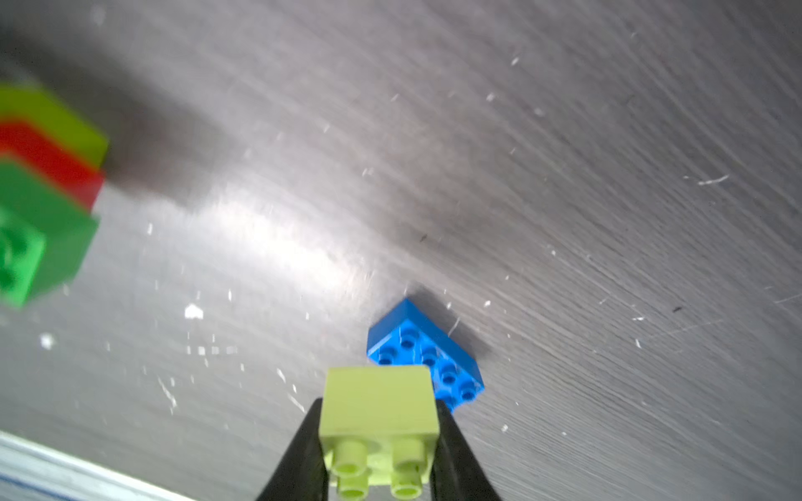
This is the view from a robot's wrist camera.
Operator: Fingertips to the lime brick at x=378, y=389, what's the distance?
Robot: 15mm
